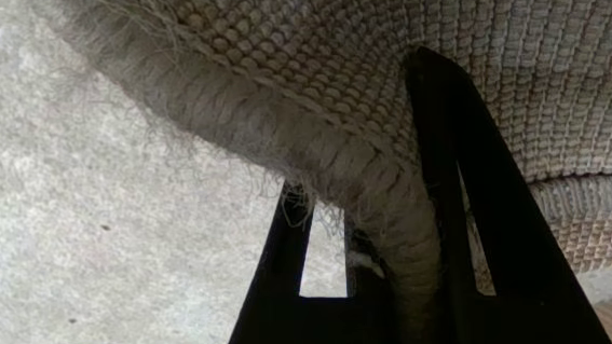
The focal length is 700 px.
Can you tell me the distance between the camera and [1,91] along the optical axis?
245mm

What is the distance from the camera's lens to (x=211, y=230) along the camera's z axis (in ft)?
1.050

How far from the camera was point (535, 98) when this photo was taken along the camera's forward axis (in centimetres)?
18.3

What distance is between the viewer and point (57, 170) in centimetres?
28.4

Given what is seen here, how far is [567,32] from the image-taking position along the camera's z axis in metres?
0.166

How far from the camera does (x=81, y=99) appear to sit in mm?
249

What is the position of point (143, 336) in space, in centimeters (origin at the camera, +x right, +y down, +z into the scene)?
(-9.3, 9.5, 41.9)

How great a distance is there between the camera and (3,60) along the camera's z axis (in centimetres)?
23.3

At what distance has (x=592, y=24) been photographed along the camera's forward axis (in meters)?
0.163

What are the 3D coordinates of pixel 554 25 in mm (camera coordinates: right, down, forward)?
(60, -35, 164)

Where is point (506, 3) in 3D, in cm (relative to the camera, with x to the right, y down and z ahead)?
(4.7, -3.9, 15.9)

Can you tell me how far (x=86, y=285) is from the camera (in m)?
0.366
